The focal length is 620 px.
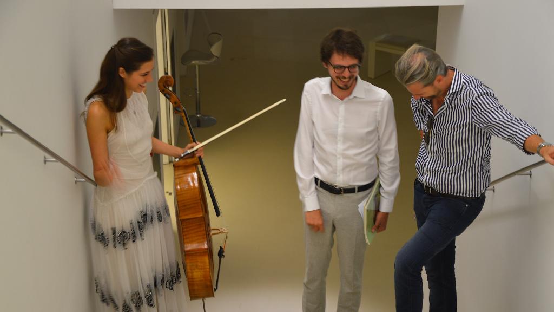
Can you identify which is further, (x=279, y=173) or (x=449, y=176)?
(x=279, y=173)

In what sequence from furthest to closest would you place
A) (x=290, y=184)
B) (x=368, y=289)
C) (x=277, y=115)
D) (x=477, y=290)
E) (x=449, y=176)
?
(x=277, y=115)
(x=290, y=184)
(x=368, y=289)
(x=477, y=290)
(x=449, y=176)

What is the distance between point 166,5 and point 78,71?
0.81 m

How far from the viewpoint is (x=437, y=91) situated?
2.52 m

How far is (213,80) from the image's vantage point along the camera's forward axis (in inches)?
364

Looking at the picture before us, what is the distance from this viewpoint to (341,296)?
10.3ft

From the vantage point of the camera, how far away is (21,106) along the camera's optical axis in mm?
2127

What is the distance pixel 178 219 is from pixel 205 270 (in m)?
0.29

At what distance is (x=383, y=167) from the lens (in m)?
2.85

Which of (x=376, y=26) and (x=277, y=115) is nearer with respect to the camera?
(x=277, y=115)

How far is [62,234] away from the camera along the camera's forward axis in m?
2.55

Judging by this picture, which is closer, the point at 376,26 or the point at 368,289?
the point at 368,289

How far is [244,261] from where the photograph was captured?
15.9 ft

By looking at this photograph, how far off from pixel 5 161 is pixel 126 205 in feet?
3.09

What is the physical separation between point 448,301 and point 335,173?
33.6 inches

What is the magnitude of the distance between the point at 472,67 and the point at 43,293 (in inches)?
93.6

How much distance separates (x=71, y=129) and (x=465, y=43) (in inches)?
83.3

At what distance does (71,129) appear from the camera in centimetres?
271

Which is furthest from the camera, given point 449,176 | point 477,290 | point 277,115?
point 277,115

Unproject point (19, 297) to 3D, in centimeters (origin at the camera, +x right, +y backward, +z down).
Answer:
(-87, -209, 47)

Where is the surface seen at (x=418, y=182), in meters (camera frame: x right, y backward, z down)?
(0.66, -2.89, 0.12)

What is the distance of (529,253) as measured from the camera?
2670mm

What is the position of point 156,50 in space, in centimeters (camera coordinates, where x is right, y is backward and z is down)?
(-110, -568, -96)
